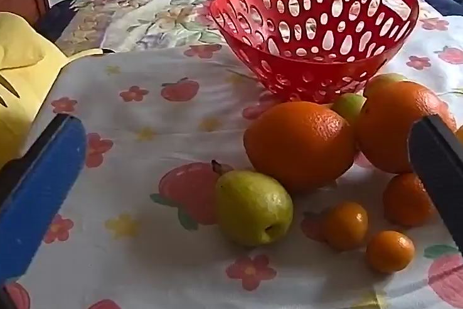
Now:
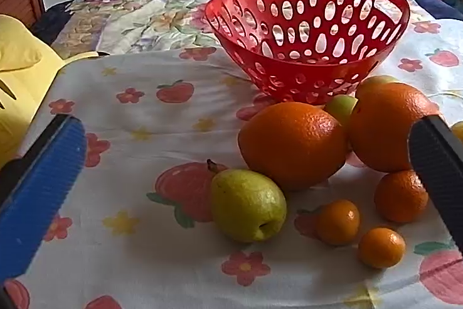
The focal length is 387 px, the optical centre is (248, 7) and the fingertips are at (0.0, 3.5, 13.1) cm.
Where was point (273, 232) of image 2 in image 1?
[279, 235]
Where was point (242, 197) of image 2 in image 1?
[248, 199]
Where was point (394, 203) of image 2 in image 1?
[404, 205]
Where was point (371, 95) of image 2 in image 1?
[379, 93]
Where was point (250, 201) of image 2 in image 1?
[256, 204]
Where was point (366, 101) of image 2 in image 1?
[375, 100]
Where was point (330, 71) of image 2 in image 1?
[337, 70]
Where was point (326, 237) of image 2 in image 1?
[333, 241]
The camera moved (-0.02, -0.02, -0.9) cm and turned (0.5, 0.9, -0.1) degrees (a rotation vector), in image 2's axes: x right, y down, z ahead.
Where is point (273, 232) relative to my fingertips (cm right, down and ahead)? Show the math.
Same point in image 1: (279, 235)
Lens distortion: too large to triangulate
Depth: about 25.7 cm
Right of the camera: about 1.9 cm
Down from the camera: about 17.1 cm
Offset = (right, down, depth) - fingertips = (1.9, 17.1, 25.7) - (0.0, 3.5, 13.1) = (1.9, 13.6, 12.6) cm
Between the fingers? no
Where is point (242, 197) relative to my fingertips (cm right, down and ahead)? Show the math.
Same point in image 1: (248, 199)
Lens distortion: too large to triangulate
Depth: about 25.6 cm
Right of the camera: about -0.4 cm
Down from the camera: about 13.7 cm
Offset = (right, down, depth) - fingertips = (-0.4, 13.7, 25.6) - (0.0, 3.5, 13.1) = (-0.4, 10.2, 12.5) cm
Between the fingers? no
